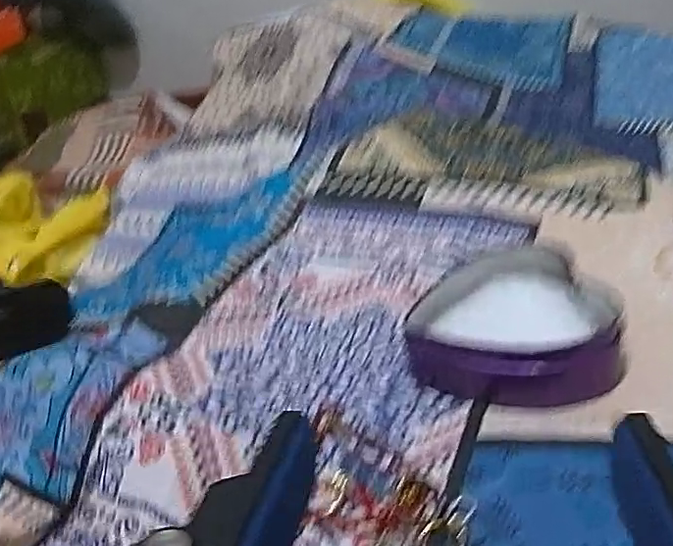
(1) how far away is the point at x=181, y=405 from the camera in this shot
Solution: 282 mm.
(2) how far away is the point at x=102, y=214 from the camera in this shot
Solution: 739 mm.
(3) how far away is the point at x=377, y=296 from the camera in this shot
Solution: 368 mm.
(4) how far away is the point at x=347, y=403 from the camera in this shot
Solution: 292 mm.
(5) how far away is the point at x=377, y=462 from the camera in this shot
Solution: 256 mm.
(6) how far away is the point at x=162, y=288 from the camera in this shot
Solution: 372 mm.
